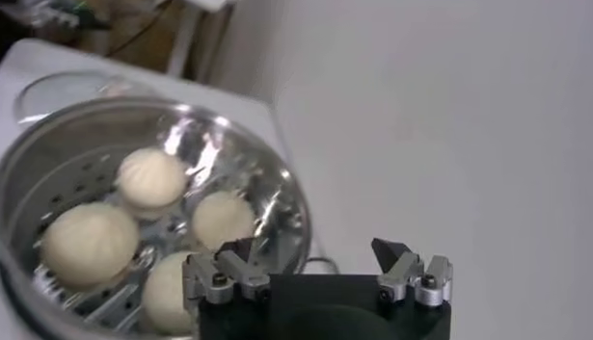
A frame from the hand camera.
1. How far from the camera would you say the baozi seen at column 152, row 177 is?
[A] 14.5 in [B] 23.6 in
[A] 14.5 in
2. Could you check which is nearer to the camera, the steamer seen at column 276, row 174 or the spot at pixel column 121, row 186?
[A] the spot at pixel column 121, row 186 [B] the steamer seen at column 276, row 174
[A] the spot at pixel column 121, row 186
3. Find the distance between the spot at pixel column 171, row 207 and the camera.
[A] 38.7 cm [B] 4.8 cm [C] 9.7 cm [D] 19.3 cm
[A] 38.7 cm
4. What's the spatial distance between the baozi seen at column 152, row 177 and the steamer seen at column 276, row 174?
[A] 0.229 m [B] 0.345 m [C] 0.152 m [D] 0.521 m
[C] 0.152 m
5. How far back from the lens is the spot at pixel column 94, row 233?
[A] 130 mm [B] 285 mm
[B] 285 mm
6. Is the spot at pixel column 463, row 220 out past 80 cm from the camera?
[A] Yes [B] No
[B] No
